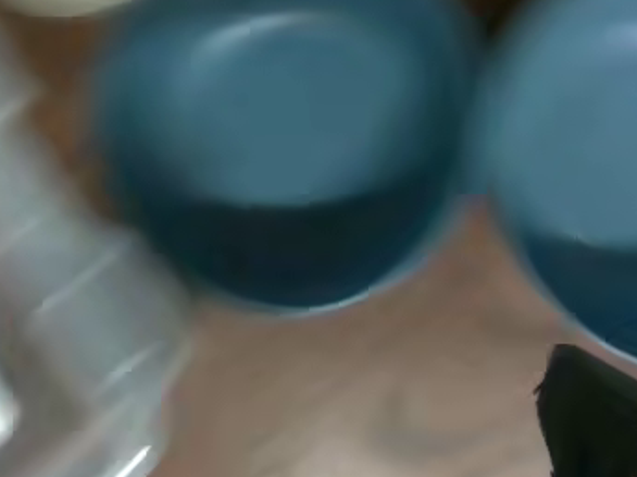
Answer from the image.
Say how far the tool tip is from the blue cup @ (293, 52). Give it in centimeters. 23.2
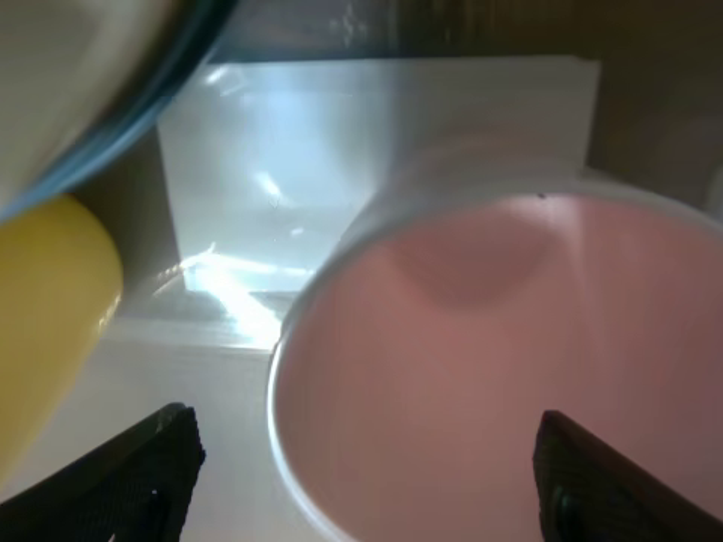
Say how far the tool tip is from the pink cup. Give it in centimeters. 8.3
